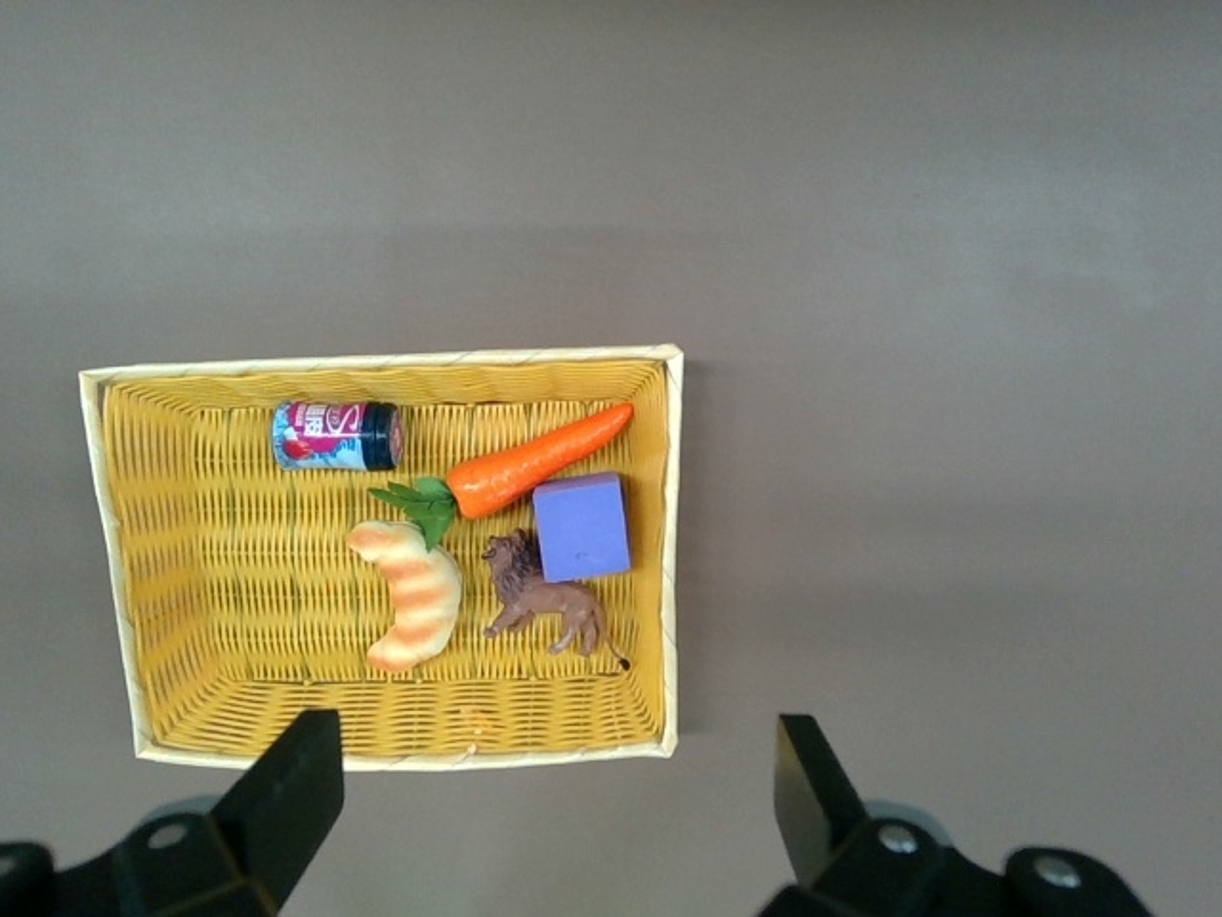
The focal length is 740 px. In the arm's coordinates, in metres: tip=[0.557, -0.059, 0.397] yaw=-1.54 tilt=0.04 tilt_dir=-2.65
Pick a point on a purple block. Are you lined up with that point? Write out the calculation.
Purple block: pixel (579, 511)
Where the gripper would land: (586, 463)
Error right in the picture ≈ -0.005 m
Error up in the picture ≈ -0.024 m
Picture right, in the arm's axes = (cos(yaw), sin(yaw)) = (cos(-1.54), sin(-1.54)) = (0.031, -1.000)
Picture up, in the arm's axes = (-sin(yaw), cos(yaw)) = (1.000, 0.031)
Move = error right × picture right + error up × picture up = -0.005 × (0.031, -1.000) + (-0.024) × (1.000, 0.031) = (-0.024, 0.004) m
Goal = tip + move = (0.557, -0.059) + (-0.024, 0.004) = (0.533, -0.055) m
Length of the move = √((-0.024)² + 0.004²) = 0.024 m
Lined up (within 0.02 m)? 0.024 ≥ 0.02, so no
